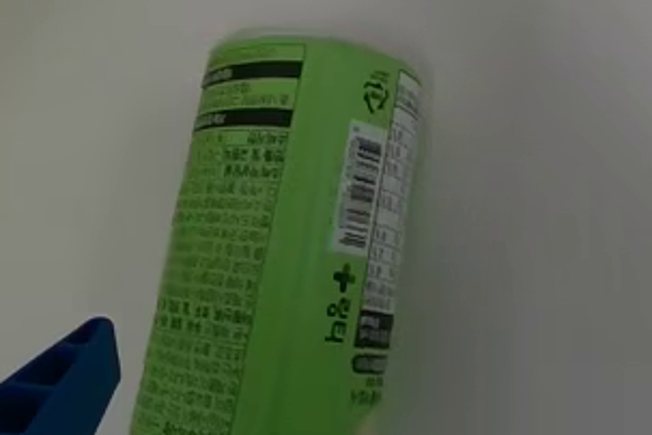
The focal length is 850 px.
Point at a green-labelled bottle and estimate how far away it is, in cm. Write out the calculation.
Position in the image: (272, 380)
Edges: (138, 391), (372, 434)
Size in pixels = √((372 - 138)² + (434 - 391)²) = 238 px
Physical size ≈ 6.0 cm
Depth = focal length · physical size / size in pixels = 850 · 6.0 / 238 = 21.4 cm
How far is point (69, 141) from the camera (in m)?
0.306
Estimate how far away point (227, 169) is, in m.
0.215
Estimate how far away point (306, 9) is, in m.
0.295
